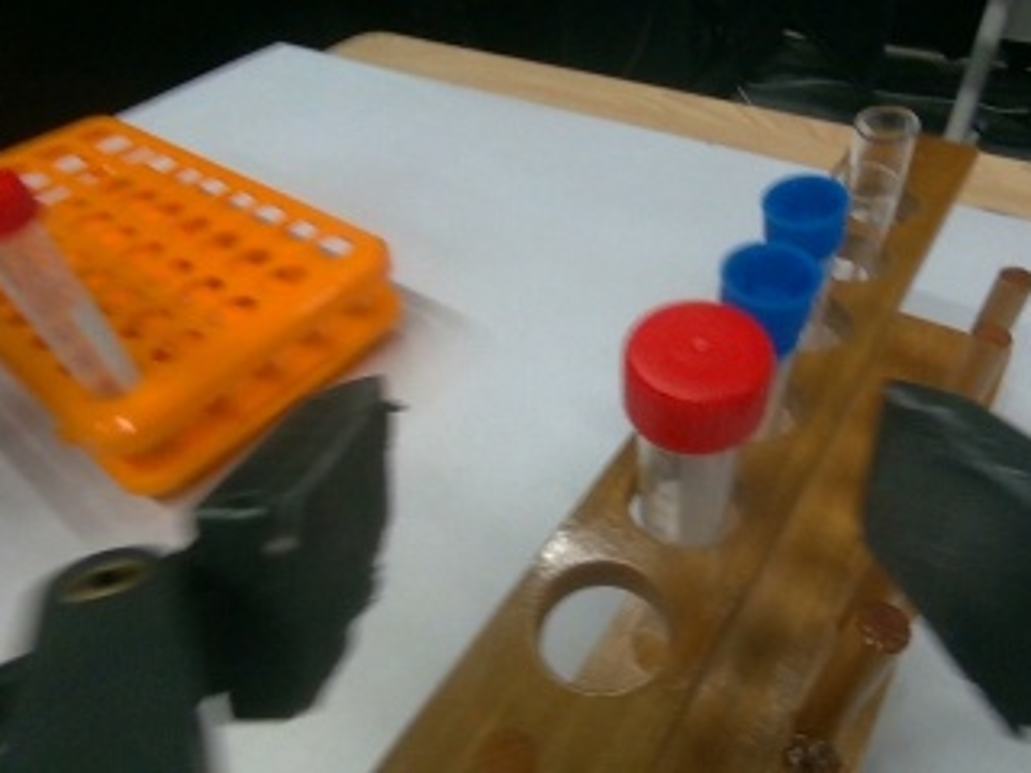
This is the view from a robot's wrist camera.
[request] As the image shows it, is the red-capped test tube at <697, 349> left or right of the orange rack at <236, 281>?
A. left B. right
[reply] B
[request] Hey, can you tell me if the red-capped test tube is narrower than 3.4 cm?
A. No B. Yes
[reply] B
[request] would the orange rack at <236, 281> travel farther from the camera or closer to it on its way to the red-capped test tube?
A. farther B. closer
[reply] B
